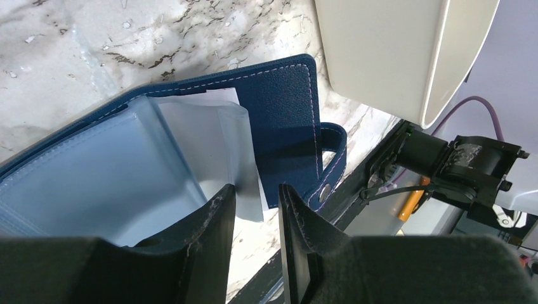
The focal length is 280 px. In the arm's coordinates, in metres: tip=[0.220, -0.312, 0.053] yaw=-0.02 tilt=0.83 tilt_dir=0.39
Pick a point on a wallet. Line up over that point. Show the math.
Wallet: at (275, 85)
Going straight down, the gripper lands at: (258, 189)
Gap right in the picture: about 0.005 m
Gap up in the picture: about 0.058 m
Picture right, in the arm's axes = (cos(yaw), sin(yaw)) = (cos(-0.02), sin(-0.02)) = (1.000, -0.020)
Picture up, in the arm's axes = (-sin(yaw), cos(yaw)) = (0.020, 1.000)
Move = gap right * picture right + gap up * picture up = 0.005 * (1.000, -0.020) + 0.058 * (0.020, 1.000) = (0.006, 0.058) m
Target = tip + move = (0.220, -0.312) + (0.006, 0.058) = (0.226, -0.254) m
Distance to move = sqrt(0.006^2 + 0.058^2) = 0.058 m
Already lined up (within 0.02 m)? 0.058 >= 0.02, so no
